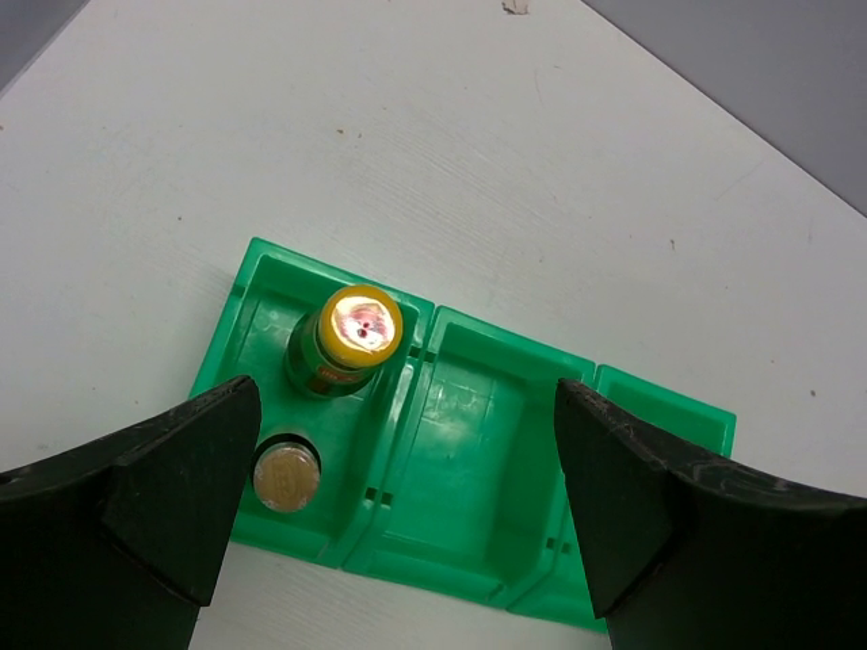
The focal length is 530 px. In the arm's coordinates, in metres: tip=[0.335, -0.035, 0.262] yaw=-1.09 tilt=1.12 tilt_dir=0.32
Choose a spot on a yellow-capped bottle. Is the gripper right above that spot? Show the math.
Yellow-capped bottle: pixel (339, 345)
Where the gripper would land: (309, 420)
Error right in the image: about -0.009 m (as if seen from straight overhead; perspective puts the point's pixel right of the landing spot)
Error up in the image: about 0.022 m
Image right, in the arm's axes = (cos(yaw), sin(yaw)) = (cos(-1.09), sin(-1.09)) = (0.462, -0.887)
Image up, in the arm's axes = (-sin(yaw), cos(yaw)) = (0.887, 0.462)
Move = error right * image right + error up * image up = -0.009 * (0.462, -0.887) + 0.022 * (0.887, 0.462) = (0.015, 0.018) m
New position = tip + move = (0.335, -0.035) + (0.015, 0.018) = (0.350, -0.017) m
Length of the move = sqrt(0.015^2 + 0.018^2) = 0.023 m
Lined up (within 0.02 m)? 0.023 >= 0.02, so no
